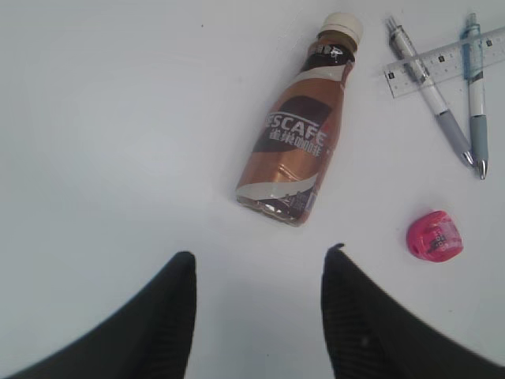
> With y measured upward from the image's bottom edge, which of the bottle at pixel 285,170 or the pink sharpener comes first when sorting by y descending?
The bottle
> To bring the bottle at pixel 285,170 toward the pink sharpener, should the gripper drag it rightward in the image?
Yes
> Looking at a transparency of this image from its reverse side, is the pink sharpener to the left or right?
Left
